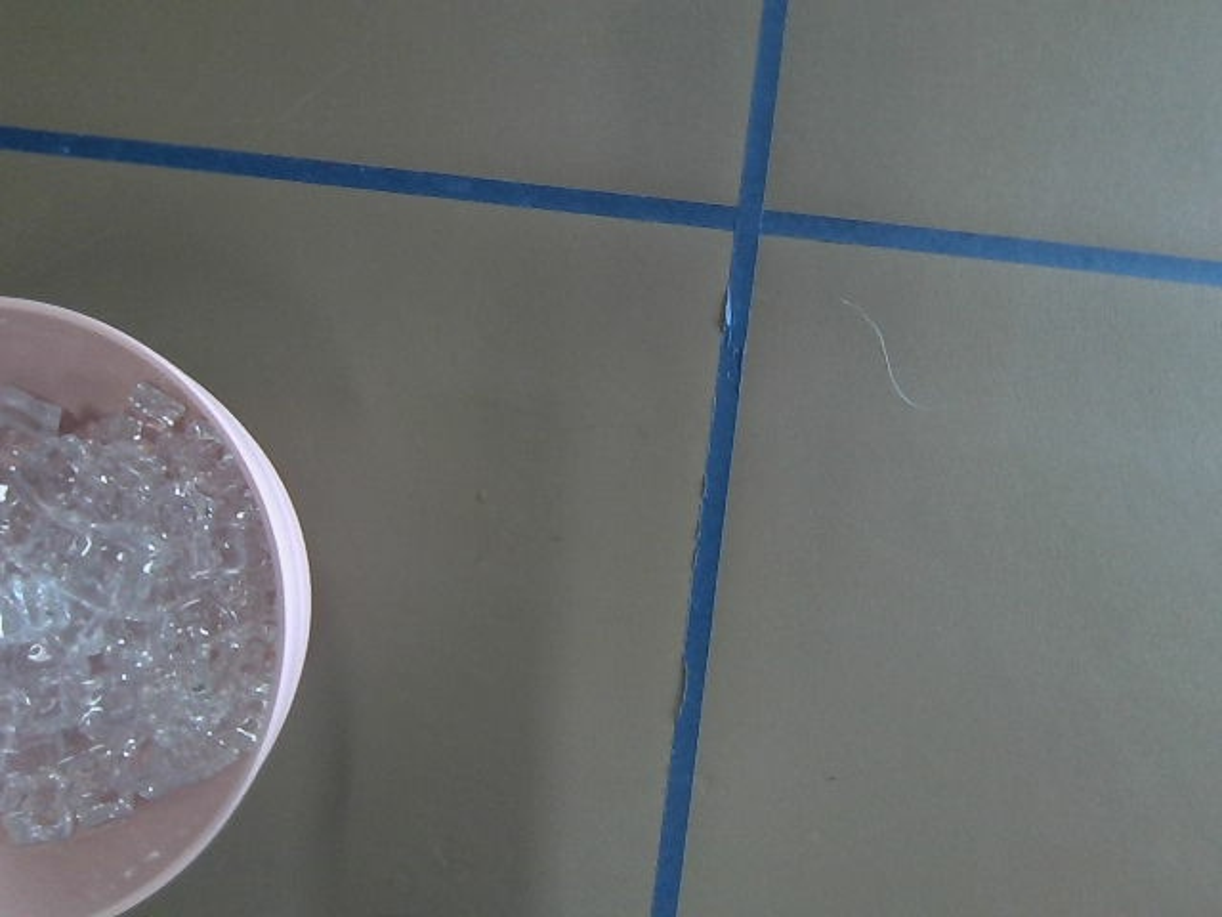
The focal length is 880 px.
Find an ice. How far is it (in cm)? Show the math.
Location: (138, 574)
Endpoints: (139, 386), (139, 809)
Apparent size = 809 - 386 = 423 px
Physical size: about 15.9 cm
Depth = focal length * physical size / apparent size = 880 * 15.9 / 423 = 33.1 cm
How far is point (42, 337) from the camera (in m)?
0.294
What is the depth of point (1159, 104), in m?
0.361
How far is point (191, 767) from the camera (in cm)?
32.5
